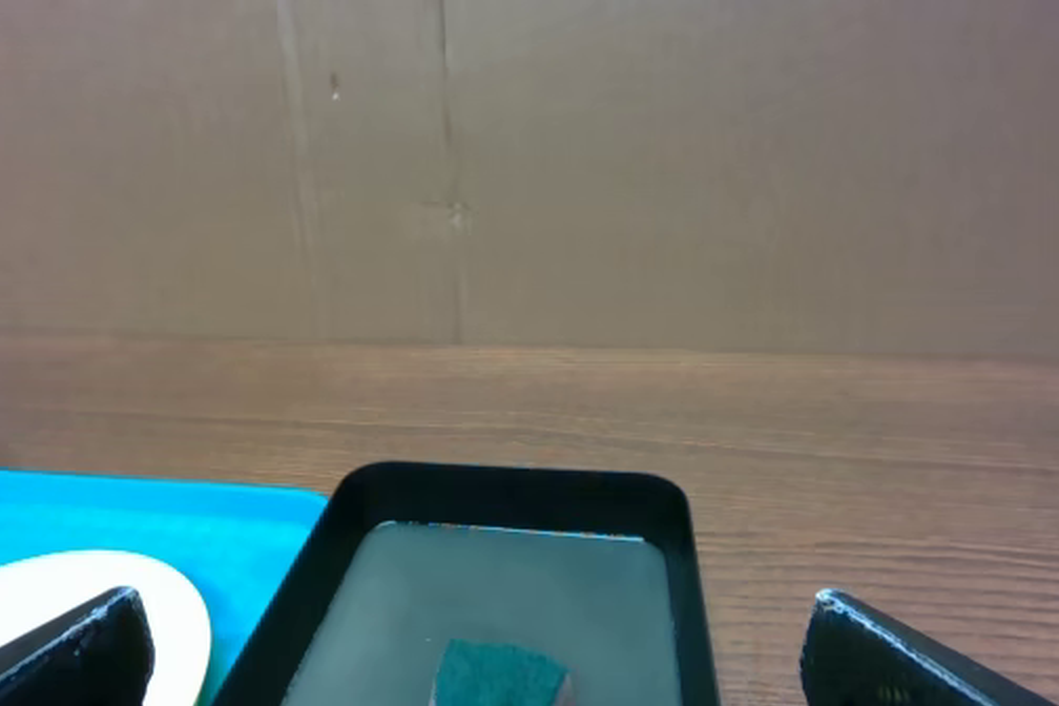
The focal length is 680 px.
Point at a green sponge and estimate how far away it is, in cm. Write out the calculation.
Position in the image: (501, 704)
Edges: (431, 698), (570, 698)
Span in pixels = 570 - 431 = 139 px
Real span ≈ 5.4 cm
Distance = focal length × real span / span in pixels = 680 × 5.4 / 139 = 26.4 cm
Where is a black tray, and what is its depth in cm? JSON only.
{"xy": [391, 492], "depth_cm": 39.2}
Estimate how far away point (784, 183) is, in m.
0.540
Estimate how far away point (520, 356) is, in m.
0.616
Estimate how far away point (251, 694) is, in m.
0.277
